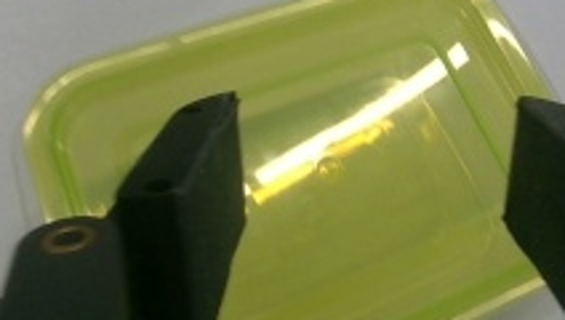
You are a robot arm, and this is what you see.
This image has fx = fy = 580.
measured distance the spot at pixel 78,148 to the green box at pixel 307,185 (inches) = 3
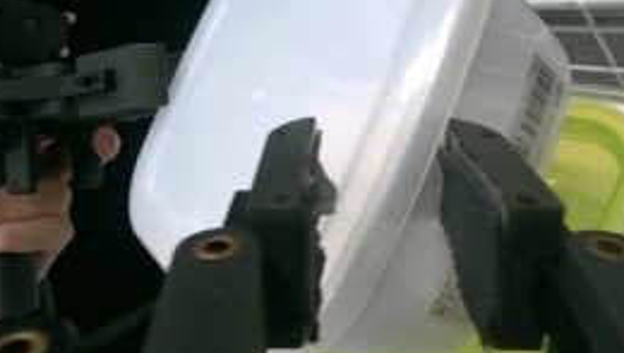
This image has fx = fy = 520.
measured distance the spot at pixel 6,94 to the spot at pixel 250,243 (inches) = 6
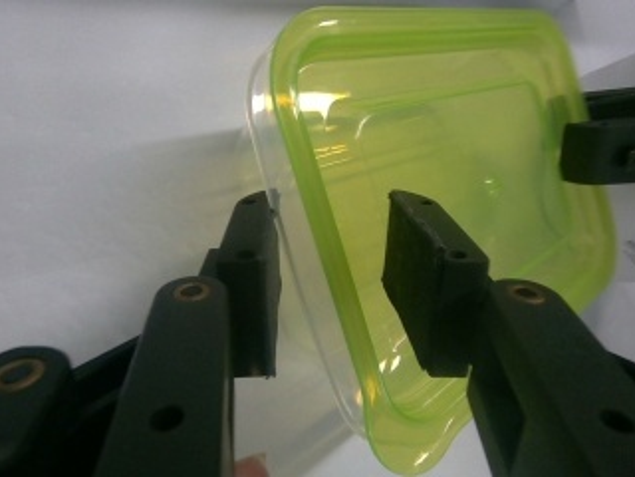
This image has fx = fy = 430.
measured distance the yellow-green lid at pixel 441,130 to the spot at pixel 322,428 (inches) = 4
